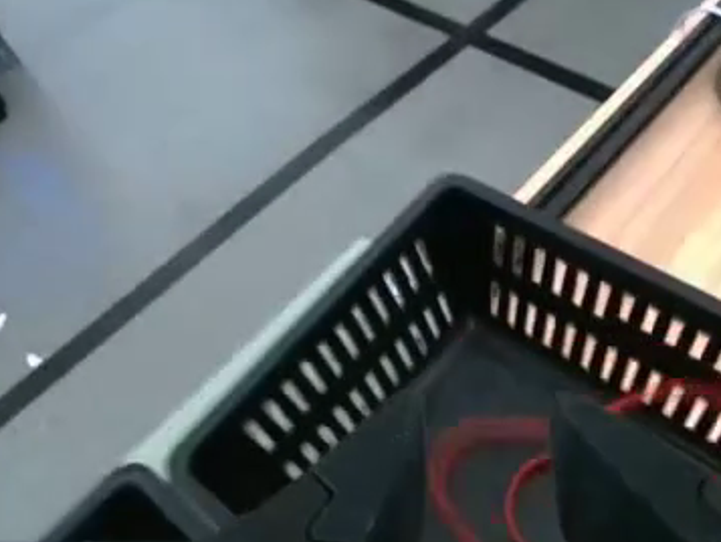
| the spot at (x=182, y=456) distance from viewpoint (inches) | 6.2 |
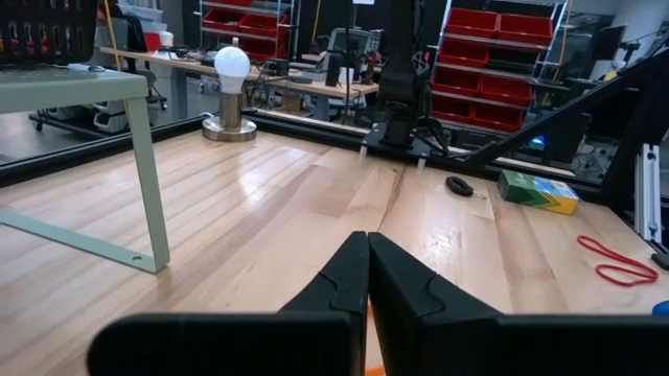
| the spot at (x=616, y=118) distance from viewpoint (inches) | 125.0 |
